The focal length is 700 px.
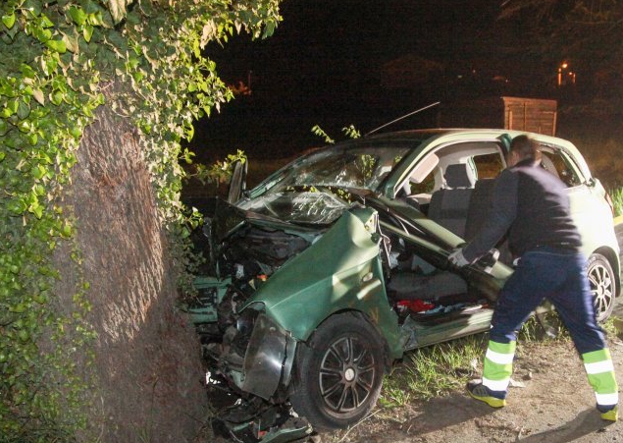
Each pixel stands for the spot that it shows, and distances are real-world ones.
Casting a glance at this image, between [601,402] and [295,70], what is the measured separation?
26280 mm

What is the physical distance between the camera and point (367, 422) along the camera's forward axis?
4.59 meters

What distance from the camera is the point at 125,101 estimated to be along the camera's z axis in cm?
401

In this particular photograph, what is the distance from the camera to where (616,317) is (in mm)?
6364

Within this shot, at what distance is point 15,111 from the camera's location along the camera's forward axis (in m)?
3.22

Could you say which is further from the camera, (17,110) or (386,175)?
(386,175)

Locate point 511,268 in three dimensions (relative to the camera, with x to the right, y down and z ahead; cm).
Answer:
(154, 36, 537)

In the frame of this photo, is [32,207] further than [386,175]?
No

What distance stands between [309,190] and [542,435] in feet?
8.42

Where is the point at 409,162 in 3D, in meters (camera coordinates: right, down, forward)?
(0.74, -0.44, 5.28)

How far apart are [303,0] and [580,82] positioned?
11404 mm

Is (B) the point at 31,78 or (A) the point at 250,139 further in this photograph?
(A) the point at 250,139

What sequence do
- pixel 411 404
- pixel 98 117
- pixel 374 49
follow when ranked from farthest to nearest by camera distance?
pixel 374 49 > pixel 411 404 > pixel 98 117

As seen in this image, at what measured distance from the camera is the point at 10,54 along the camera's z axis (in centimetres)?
339

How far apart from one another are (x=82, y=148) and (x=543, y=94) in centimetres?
2816

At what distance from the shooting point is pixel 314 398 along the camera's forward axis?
427 centimetres

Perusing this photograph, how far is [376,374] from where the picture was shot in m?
4.60

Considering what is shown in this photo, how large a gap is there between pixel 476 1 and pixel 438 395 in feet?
85.8

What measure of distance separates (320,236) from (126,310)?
1.37 meters

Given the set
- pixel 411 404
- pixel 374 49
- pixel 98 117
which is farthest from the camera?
pixel 374 49

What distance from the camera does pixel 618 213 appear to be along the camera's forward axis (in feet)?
32.3

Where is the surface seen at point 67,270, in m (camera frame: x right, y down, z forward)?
(-1.32, 0.27, 3.75)

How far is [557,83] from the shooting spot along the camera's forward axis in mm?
30167
